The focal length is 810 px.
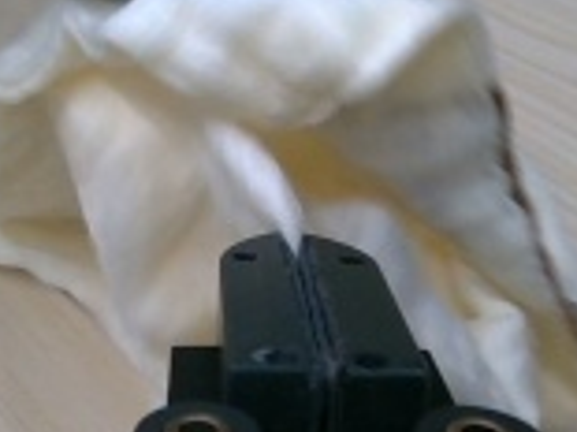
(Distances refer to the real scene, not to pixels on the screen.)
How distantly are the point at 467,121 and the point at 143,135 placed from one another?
45 millimetres

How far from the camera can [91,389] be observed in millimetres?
187

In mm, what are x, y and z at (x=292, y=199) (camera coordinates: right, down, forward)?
(0, -2, 109)

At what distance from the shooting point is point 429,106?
4.05 inches

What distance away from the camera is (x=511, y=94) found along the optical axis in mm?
249

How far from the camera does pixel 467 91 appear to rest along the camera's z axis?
0.104 m

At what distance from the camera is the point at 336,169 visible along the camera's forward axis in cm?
11.6

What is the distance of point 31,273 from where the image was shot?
20.9cm

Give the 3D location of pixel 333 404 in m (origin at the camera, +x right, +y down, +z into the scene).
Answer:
(0.004, 0.018, 0.079)

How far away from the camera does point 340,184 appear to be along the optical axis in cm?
11.7

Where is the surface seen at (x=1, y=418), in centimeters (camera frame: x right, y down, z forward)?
(-6.7, 4.8, 18.2)

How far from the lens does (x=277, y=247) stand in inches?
4.07

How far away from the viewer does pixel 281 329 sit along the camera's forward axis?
0.085 metres
